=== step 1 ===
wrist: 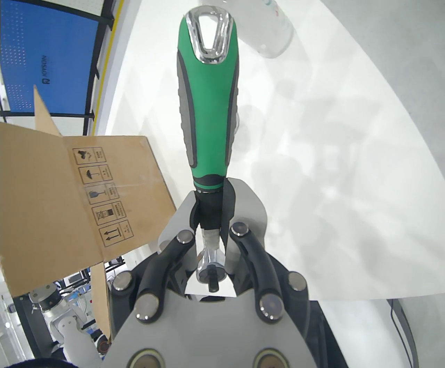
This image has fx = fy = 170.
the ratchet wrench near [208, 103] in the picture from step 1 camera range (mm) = 77
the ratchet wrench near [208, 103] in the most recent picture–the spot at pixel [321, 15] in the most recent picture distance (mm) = 173
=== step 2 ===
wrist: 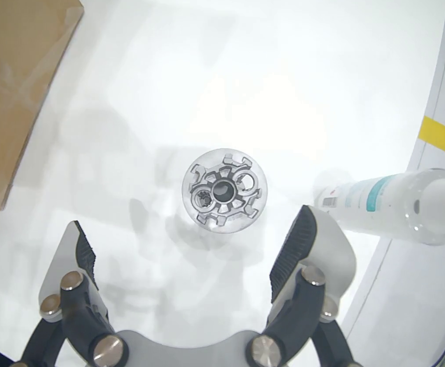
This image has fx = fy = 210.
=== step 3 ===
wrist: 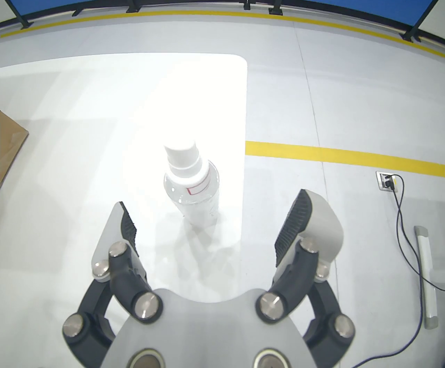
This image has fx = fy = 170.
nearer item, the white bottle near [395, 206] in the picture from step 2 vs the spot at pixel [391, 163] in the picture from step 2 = white bottle near [395, 206] in the picture from step 2
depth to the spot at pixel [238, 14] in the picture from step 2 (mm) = 218
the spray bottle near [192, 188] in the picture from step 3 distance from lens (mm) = 105
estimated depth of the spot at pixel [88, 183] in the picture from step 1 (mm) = 288
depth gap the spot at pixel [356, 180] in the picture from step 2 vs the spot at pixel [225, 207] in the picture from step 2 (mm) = 63
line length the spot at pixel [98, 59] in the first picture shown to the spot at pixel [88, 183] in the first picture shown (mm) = 2652
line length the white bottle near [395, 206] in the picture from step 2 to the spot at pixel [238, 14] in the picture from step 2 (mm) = 219
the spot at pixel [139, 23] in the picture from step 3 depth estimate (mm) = 1493
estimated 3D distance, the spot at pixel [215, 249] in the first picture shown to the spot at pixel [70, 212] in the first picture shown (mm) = 258
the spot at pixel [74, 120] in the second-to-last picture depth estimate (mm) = 203
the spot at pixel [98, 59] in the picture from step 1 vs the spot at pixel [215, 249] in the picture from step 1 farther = spot at pixel [98, 59] in the picture from step 1
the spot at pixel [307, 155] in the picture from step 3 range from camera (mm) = 959
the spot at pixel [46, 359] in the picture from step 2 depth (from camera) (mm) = 58
